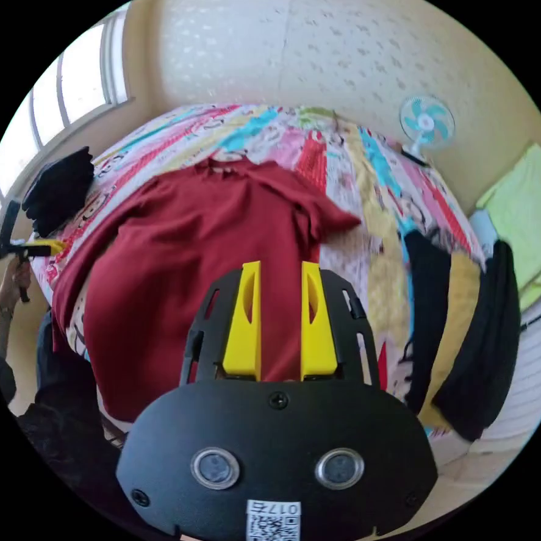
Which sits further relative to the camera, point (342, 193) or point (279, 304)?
point (342, 193)

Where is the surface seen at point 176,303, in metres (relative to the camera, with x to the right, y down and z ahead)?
(-0.134, 0.047, 0.222)

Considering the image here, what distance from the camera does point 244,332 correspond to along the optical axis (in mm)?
72

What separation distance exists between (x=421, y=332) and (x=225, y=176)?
525 mm

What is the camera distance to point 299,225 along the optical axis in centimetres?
30.5

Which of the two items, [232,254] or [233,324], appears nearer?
[233,324]

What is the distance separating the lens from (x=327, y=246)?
0.298 metres

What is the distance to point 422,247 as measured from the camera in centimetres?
24.2

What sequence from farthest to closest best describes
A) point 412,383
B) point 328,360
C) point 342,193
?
point 342,193 > point 412,383 > point 328,360

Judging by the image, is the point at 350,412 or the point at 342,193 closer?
the point at 350,412

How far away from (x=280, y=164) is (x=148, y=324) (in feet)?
1.571

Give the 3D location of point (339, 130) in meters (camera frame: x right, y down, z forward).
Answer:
(0.350, -0.731, 0.668)

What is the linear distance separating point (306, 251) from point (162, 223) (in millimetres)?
275

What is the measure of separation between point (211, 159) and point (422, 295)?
60.5 centimetres

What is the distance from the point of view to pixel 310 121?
65.8 centimetres

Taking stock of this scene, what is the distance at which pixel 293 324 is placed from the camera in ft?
0.743

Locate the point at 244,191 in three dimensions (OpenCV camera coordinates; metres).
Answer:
(-0.055, -0.164, 0.333)

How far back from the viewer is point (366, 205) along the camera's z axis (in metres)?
0.367

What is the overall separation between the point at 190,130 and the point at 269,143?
416 millimetres

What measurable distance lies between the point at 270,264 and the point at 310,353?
20.5 cm

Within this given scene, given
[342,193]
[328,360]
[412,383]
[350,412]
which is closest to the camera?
[350,412]

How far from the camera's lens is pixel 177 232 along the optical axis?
0.273m

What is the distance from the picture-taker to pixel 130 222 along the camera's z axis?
28.2 cm
